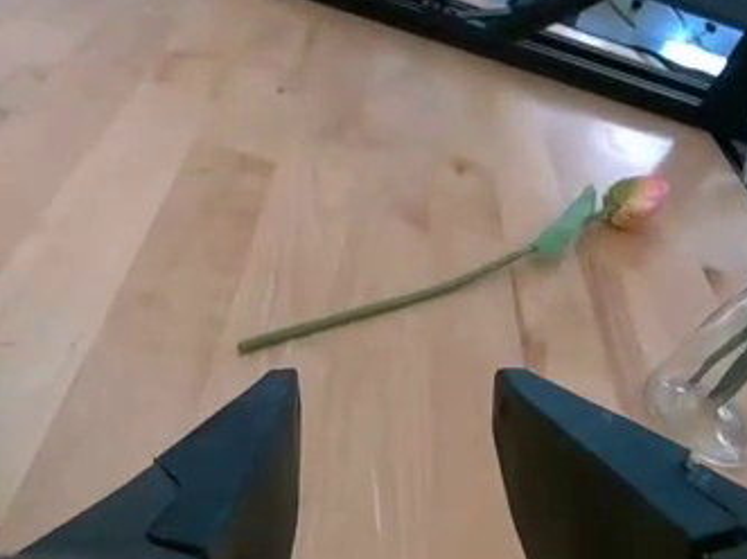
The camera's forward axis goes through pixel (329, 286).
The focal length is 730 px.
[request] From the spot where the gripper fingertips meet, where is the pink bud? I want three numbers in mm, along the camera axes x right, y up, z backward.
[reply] [190, 78, -366]
